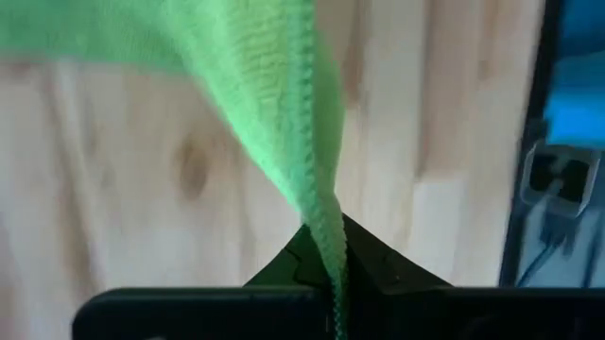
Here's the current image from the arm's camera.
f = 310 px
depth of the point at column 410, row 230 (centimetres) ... 24
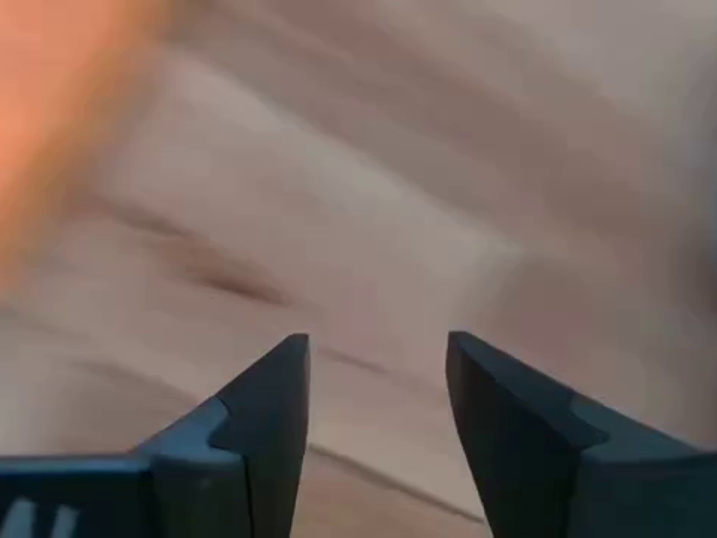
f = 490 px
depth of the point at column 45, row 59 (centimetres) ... 13
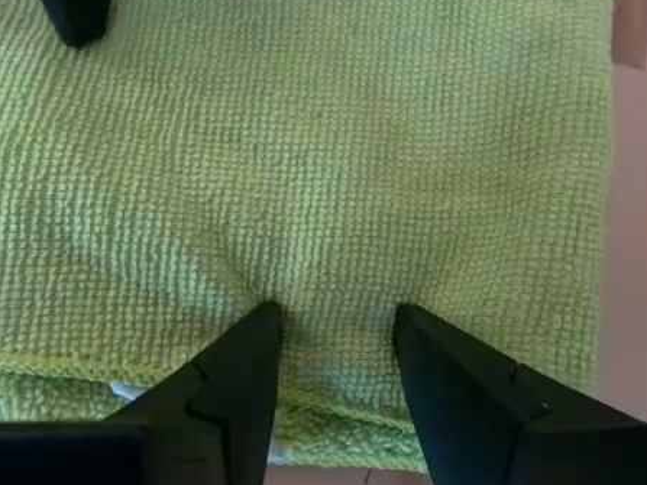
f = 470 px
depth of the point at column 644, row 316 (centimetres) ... 12
